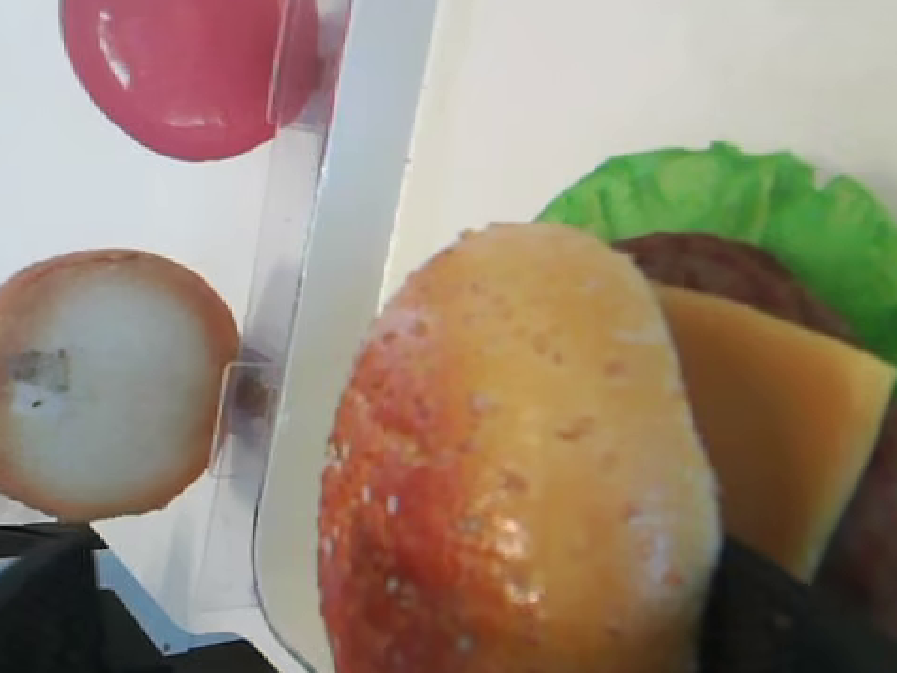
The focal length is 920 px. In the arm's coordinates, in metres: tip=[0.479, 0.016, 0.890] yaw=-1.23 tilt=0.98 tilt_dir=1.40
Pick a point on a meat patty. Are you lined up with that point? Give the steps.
Meat patty: at (873, 562)
Going straight down, the gripper lands at: (388, 595)
Error right in the image ~ 0.037 m
Error up in the image ~ 0.004 m
Image right, in the arm's axes = (cos(yaw), sin(yaw)) = (cos(-1.23), sin(-1.23)) = (0.334, -0.942)
Image up, in the arm's axes = (-sin(yaw), cos(yaw)) = (0.942, 0.334)
Move = error right * image right + error up * image up = 0.037 * (0.334, -0.942) + 0.004 * (0.942, 0.334) = (0.016, -0.034) m
New position = tip + move = (0.479, 0.016) + (0.016, -0.034) = (0.495, -0.018) m
Distance to move = sqrt(0.016**2 + (-0.034)**2) = 0.038 m
Lined up (within 0.02 m)? 0.038 >= 0.02, so no
